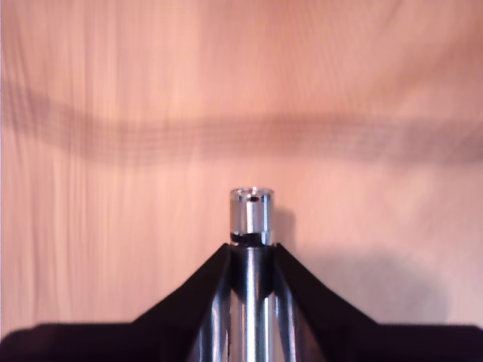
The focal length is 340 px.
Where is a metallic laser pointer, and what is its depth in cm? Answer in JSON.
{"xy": [250, 216], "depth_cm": 11.0}
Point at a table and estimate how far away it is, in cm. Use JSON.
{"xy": [113, 91], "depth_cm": 17.3}
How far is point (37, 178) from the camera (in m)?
0.173
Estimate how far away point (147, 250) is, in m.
0.174
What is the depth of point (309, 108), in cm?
17.5
